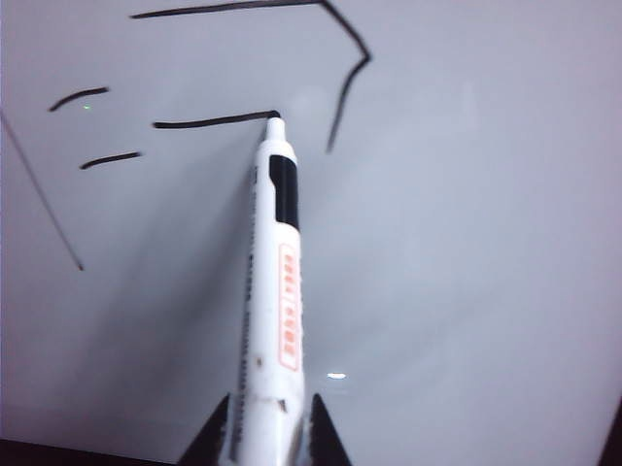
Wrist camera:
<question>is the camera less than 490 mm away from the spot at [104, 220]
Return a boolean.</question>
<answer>True</answer>
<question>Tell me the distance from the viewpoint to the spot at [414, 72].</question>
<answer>146 mm</answer>
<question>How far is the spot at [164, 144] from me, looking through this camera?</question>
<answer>183 mm</answer>
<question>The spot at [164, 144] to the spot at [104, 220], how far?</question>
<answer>62 mm</answer>
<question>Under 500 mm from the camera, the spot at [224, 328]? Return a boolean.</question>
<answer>True</answer>
